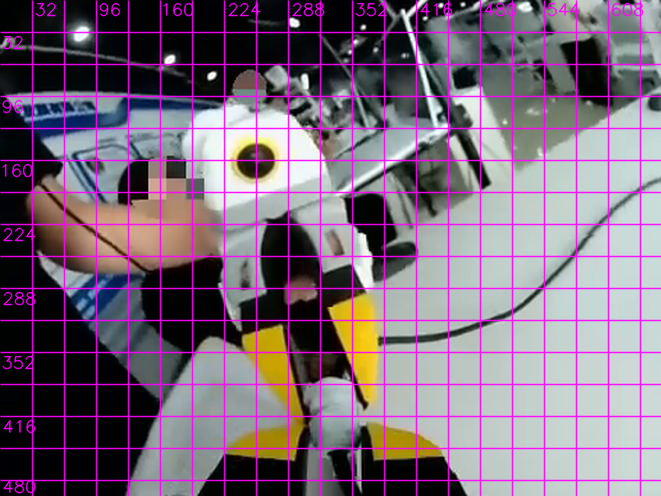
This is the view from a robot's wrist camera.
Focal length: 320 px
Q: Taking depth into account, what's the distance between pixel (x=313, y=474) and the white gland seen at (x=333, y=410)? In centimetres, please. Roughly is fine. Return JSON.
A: {"estimate_cm": 25}
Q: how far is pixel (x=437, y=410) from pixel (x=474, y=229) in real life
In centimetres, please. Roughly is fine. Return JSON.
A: {"estimate_cm": 33}
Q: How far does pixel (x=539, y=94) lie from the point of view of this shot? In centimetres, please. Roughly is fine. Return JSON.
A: {"estimate_cm": 319}
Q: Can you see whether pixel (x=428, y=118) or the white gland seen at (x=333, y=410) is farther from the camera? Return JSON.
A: {"estimate": "pixel (x=428, y=118)"}
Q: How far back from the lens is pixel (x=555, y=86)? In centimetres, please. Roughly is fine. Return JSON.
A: {"estimate_cm": 286}
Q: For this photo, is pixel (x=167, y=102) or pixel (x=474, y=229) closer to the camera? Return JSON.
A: {"estimate": "pixel (x=474, y=229)"}
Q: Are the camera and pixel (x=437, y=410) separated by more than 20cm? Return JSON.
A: {"estimate": true}
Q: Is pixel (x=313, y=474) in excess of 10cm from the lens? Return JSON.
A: {"estimate": true}
